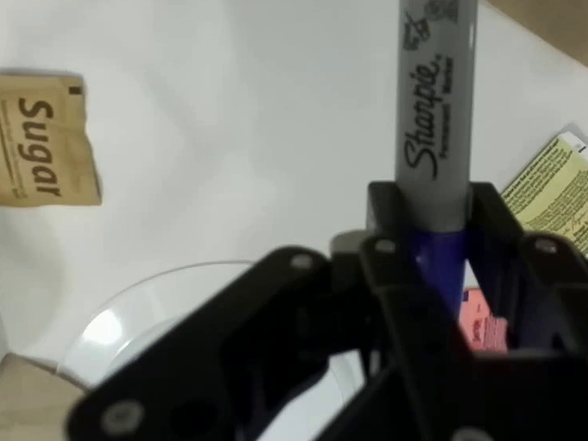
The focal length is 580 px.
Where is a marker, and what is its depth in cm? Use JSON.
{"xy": [435, 75], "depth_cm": 15.1}
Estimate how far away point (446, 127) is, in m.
0.153
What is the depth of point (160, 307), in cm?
30.0
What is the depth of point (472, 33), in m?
0.151
